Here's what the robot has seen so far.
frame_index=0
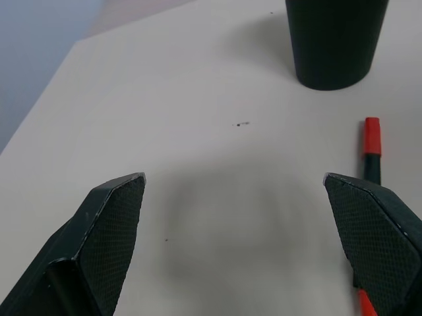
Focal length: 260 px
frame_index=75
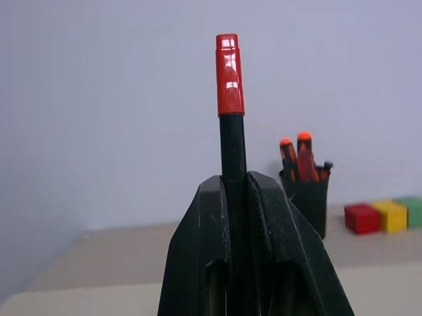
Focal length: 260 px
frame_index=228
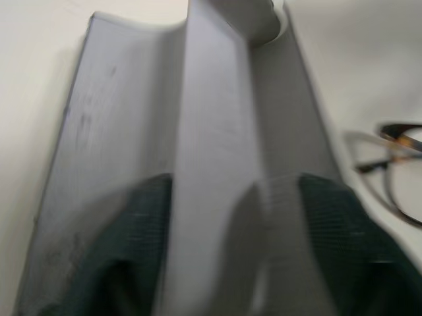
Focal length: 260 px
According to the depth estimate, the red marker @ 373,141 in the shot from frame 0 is 160 mm from the camera.
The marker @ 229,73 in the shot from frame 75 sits 106 mm from the camera.
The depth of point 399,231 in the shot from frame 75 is 455 mm.
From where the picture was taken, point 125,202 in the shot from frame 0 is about 83 mm away.
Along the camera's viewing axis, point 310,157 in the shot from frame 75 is 426 mm out.
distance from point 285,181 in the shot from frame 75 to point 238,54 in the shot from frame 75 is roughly 381 mm
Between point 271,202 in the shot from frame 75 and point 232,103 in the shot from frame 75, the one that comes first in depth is point 271,202 in the shot from frame 75.
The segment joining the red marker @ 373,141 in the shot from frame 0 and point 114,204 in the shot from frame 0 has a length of 155 mm.
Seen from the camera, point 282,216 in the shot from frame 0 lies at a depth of 144 mm.
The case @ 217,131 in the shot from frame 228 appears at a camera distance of 115 mm.
